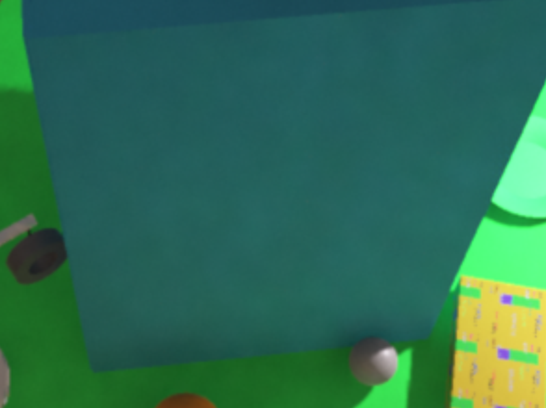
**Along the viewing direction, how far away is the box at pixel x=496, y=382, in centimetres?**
121

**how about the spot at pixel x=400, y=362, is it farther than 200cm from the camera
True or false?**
False

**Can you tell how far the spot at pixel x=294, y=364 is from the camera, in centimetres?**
125

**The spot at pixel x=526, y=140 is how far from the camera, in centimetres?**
141

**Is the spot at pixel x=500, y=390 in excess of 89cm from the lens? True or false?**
True

